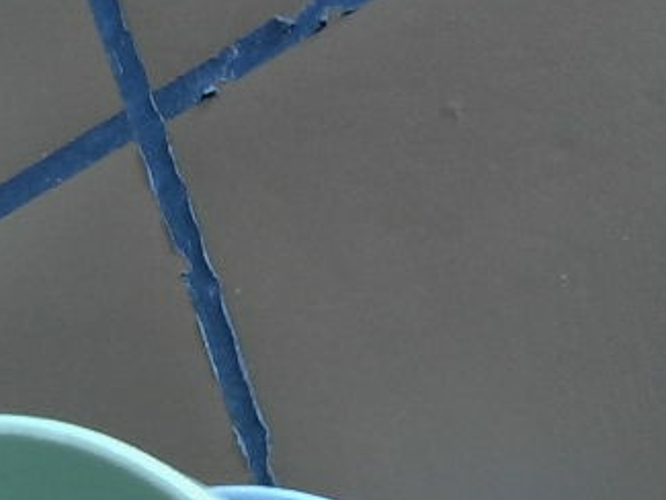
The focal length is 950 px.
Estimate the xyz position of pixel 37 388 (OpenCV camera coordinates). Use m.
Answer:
(-0.086, 0.041, 0.275)

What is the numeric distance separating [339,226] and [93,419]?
0.09 m

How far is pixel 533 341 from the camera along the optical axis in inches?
8.67

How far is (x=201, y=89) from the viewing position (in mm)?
264

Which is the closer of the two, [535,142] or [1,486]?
[1,486]

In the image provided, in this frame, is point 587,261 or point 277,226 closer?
point 587,261

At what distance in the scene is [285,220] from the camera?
24.9 centimetres

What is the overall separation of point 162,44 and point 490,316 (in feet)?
0.40

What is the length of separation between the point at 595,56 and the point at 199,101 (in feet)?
0.35

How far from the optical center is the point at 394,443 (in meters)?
0.23

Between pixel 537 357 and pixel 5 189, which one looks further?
pixel 5 189

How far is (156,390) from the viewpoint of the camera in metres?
0.26

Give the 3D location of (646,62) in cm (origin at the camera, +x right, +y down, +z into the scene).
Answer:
(7.1, -4.2, 21.8)

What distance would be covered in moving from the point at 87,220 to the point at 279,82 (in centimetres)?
7.0

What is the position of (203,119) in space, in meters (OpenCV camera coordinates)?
(-0.036, -0.036, 0.263)

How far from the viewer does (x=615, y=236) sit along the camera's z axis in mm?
216

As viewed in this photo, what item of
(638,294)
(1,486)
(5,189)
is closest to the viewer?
(1,486)

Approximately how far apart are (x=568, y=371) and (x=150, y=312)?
0.377 feet

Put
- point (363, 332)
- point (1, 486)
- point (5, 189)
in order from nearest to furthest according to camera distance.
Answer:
point (1, 486) < point (363, 332) < point (5, 189)

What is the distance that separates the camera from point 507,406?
221 millimetres

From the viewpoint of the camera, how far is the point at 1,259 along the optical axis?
11.26 inches

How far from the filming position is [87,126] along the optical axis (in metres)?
0.28

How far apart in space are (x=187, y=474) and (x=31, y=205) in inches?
3.73
